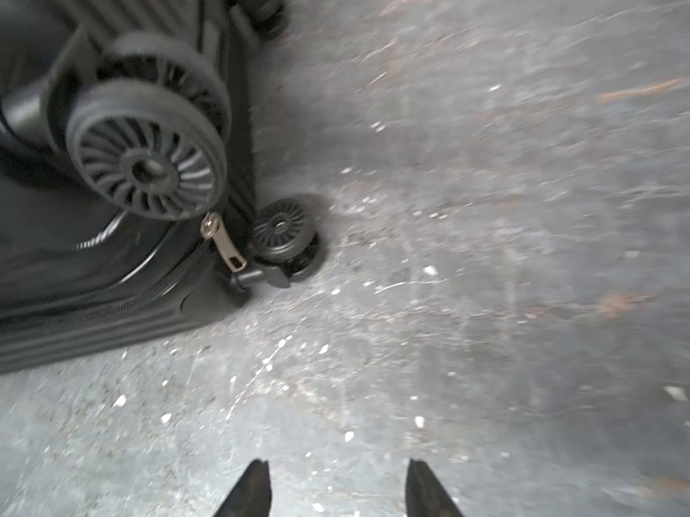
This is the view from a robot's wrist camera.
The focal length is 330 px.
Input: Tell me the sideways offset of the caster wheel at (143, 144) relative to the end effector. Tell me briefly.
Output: 3.2 in to the left, approximately.
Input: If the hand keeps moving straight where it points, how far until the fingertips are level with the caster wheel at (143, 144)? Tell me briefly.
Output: About 3.1 in.
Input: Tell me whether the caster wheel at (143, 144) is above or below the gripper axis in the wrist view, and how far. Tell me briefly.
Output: Estimate: 3.0 in up.
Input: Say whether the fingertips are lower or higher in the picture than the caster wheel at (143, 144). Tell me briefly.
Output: In the picture, the fingertips appear lower than the caster wheel at (143, 144).
